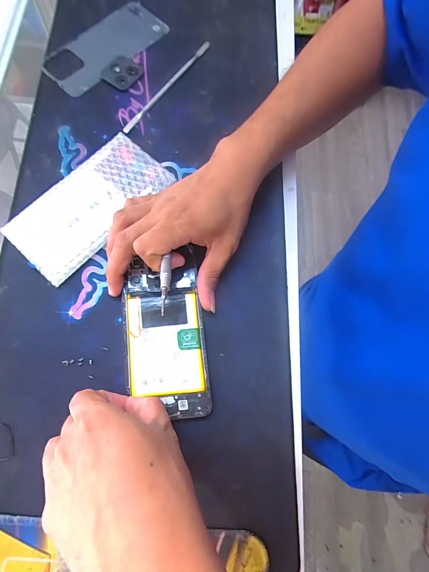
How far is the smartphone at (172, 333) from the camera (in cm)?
27.3
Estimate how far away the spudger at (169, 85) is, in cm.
35.2
